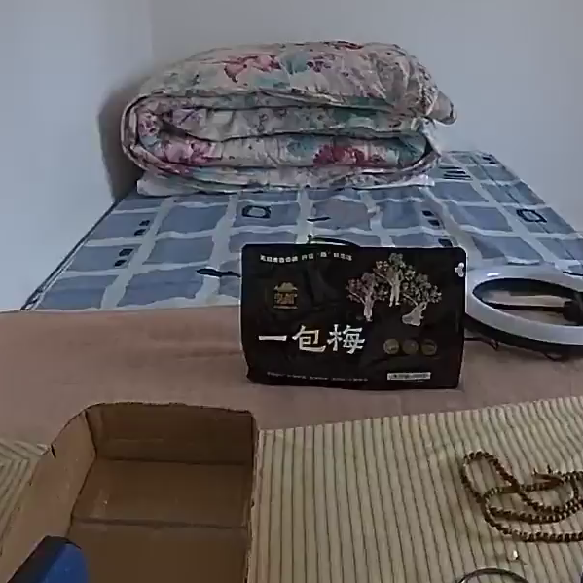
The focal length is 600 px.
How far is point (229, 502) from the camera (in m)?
0.496
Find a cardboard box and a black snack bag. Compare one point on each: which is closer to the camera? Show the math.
Cardboard box: at (149, 490), depth ≈ 50.3 cm
Black snack bag: at (371, 318), depth ≈ 62.5 cm
Comparison: 50.3 < 62.5
Closer: cardboard box
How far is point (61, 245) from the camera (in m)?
1.029
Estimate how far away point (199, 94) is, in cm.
116.9
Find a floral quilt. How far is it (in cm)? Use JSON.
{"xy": [284, 116], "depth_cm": 123.8}
